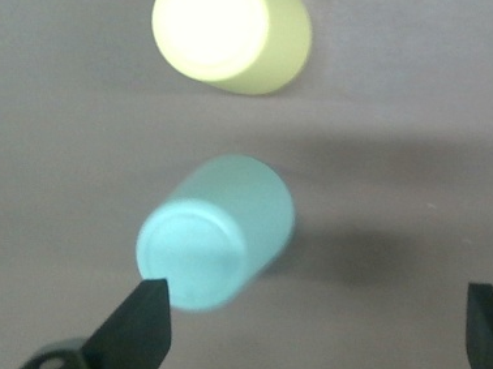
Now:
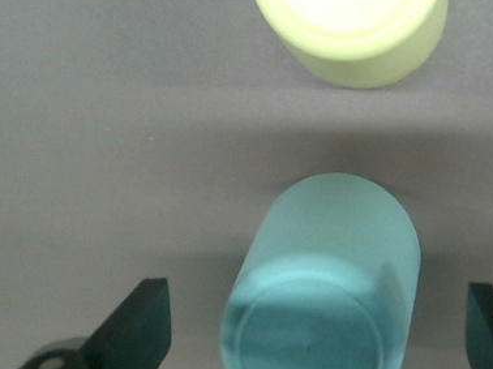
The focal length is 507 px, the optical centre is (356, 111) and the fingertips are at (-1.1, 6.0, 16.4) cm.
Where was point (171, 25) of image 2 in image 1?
[118, 48]
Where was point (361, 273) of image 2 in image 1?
[223, 213]
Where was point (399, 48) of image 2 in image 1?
[248, 74]
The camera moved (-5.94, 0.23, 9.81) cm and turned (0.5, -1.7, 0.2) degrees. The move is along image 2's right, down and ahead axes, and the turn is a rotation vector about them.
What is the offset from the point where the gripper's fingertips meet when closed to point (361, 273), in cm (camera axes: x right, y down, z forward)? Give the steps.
In image 1: (223, 213)
Lens distortion: small
With the camera's turn undone = (223, 213) rotated by (-0.5, 1.7, -0.2) degrees = (239, 217)
Shift in x = 239 - 361 = -122 px
Pixels from centre = 239 - 356 = -117 px
Depth = (focal length * move right - pixels from centre * move ahead) / shift = (507 * (-5.94) - (-117) * 9.81) / (-122) = (-3011.58 - (-1147.77)) / (-122) = -1863.81 / (-122) = 15.3 cm
Right of the camera = (x - centre x) * depth / focal length = (361 - 356) * 15.3 / 507 = 0.2 cm
Down from the camera = (y - centre y) * depth / focal length = (273 - 111) * 15.3 / 507 = 4.9 cm
Offset = (right, down, depth) - fingertips = (0.2, 4.9, 15.3) - (-1.1, 6.0, 16.4) = (1.3, -1.1, -1.1) cm
Between the fingers? maybe
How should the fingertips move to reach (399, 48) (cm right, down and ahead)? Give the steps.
In image 1: (248, 74)
Lens distortion: small
With the camera's turn undone = (248, 74) rotated by (-0.5, 1.7, -0.2) degrees = (264, 79)
Shift in x = 264 - 399 = -135 px
Pixels from centre = 264 - 356 = -92 px
Depth = (focal length * move right - pixels from centre * move ahead) / shift = (507 * (-5.94) - (-92) * 9.81) / (-135) = (-3011.58 - (-902.52)) / (-135) = -2109.06 / (-135) = 15.6 cm
Right of the camera = (x - centre x) * depth / focal length = (399 - 356) * 15.6 / 507 = 1.3 cm
Down from the camera = (y - centre y) * depth / focal length = (48 - 111) * 15.6 / 507 = -1.9 cm
Offset = (right, down, depth) - fingertips = (1.3, -1.9, 15.6) - (-1.1, 6.0, 16.4) = (2.4, -7.9, -0.8) cm
Between the fingers? no
